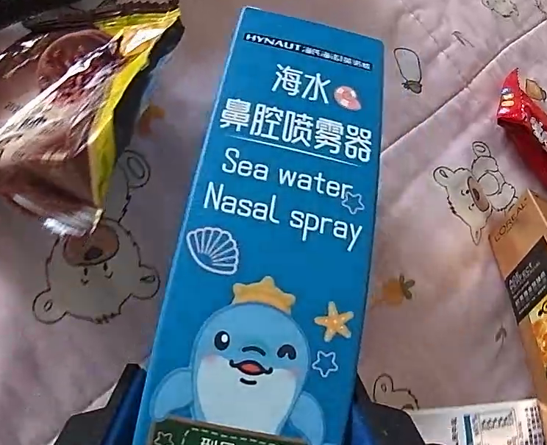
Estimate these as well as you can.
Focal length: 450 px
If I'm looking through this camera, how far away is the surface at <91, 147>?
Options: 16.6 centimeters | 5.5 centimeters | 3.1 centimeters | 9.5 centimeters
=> 9.5 centimeters
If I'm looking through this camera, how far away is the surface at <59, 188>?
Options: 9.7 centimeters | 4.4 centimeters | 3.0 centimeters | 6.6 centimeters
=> 9.7 centimeters
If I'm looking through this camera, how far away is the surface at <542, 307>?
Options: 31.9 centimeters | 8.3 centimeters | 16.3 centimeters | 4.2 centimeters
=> 16.3 centimeters
